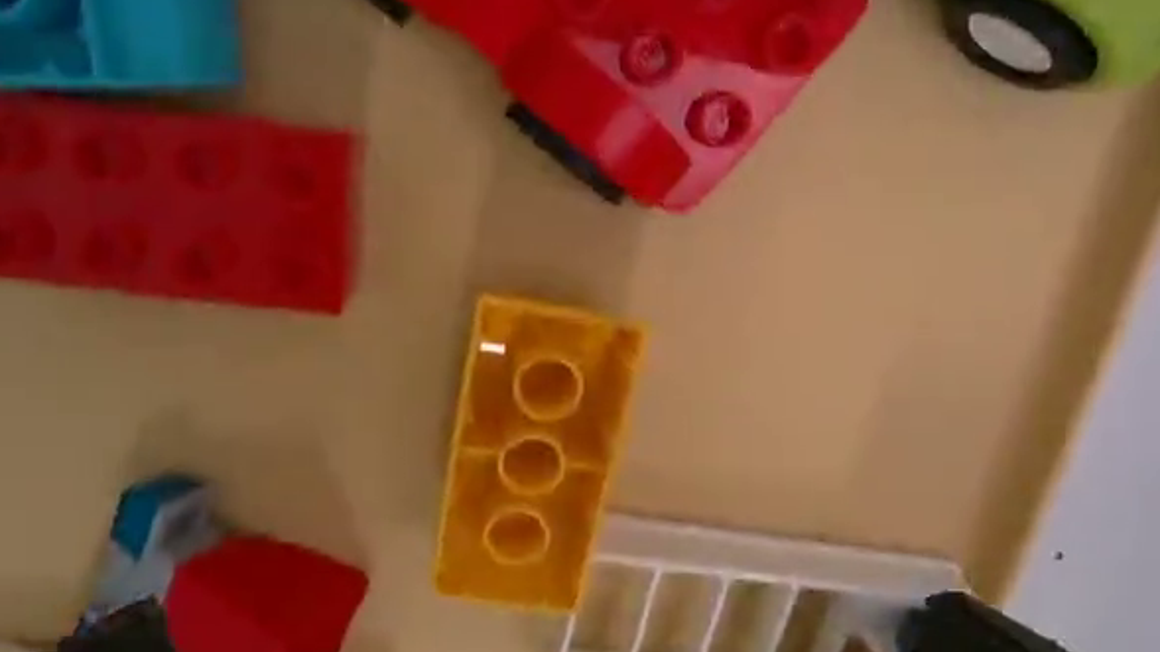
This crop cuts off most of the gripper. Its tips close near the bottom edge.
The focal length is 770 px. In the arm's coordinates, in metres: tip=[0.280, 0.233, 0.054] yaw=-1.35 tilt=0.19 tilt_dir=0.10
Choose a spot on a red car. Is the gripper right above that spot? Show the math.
Red car: pixel (650, 16)
Spot straight below the gripper: (542, 452)
Error right in the picture ≈ 0.018 m
Error up in the picture ≈ 0.079 m
Picture right, in the arm's axes = (cos(yaw), sin(yaw)) = (cos(-1.35), sin(-1.35)) = (0.219, -0.976)
Picture up, in the arm's axes = (-sin(yaw), cos(yaw)) = (0.976, 0.219)
Move = error right · picture right + error up · picture up = 0.018 · (0.219, -0.976) + 0.079 · (0.976, 0.219) = (0.081, 0.000) m
Target = tip + move = (0.280, 0.233) + (0.081, 0.000) = (0.361, 0.233) m
Distance to move = √(0.081² + 0.000²) = 0.081 m
Lined up (within 0.02 m)? 0.081 ≥ 0.02, so no
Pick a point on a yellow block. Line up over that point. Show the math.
Yellow block: pixel (550, 371)
Spot straight below the gripper: (542, 452)
Error right in the picture ≈ 0.002 m
Error up in the picture ≈ 0.017 m
Picture right, in the arm's axes = (cos(yaw), sin(yaw)) = (cos(-1.35), sin(-1.35)) = (0.219, -0.976)
Picture up, in the arm's axes = (-sin(yaw), cos(yaw)) = (0.976, 0.219)
Move = error right · picture right + error up · picture up = 0.002 · (0.219, -0.976) + 0.017 · (0.976, 0.219) = (0.017, 0.002) m
Target = tip + move = (0.280, 0.233) + (0.017, 0.002) = (0.297, 0.235) m
Distance to move = √(0.017² + 0.002²) = 0.017 m
Lined up before moving (within 0.02 m)? 0.017 < 0.02, so yes
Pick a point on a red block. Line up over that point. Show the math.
Red block: pixel (117, 195)
Spot straight below the gripper: (542, 452)
Error right in the picture ≈ -0.075 m
Error up in the picture ≈ 0.052 m
Picture right, in the arm's axes = (cos(yaw), sin(yaw)) = (cos(-1.35), sin(-1.35)) = (0.219, -0.976)
Picture up, in the arm's axes = (-sin(yaw), cos(yaw)) = (0.976, 0.219)
Move = error right · picture right + error up · picture up = -0.075 · (0.219, -0.976) + 0.052 · (0.976, 0.219) = (0.034, 0.085) m
Target = tip + move = (0.280, 0.233) + (0.034, 0.085) = (0.314, 0.318) m
Distance to move = √(0.034² + 0.085²) = 0.092 m
Lined up before moving (within 0.02 m)? 0.092 ≥ 0.02, so no
